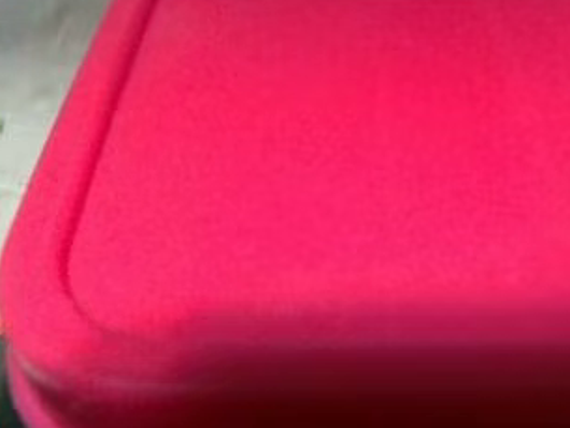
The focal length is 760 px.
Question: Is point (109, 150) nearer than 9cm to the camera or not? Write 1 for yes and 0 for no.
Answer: 1

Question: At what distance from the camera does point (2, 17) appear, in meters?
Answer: 0.081m.

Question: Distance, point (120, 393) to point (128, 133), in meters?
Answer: 0.021m.

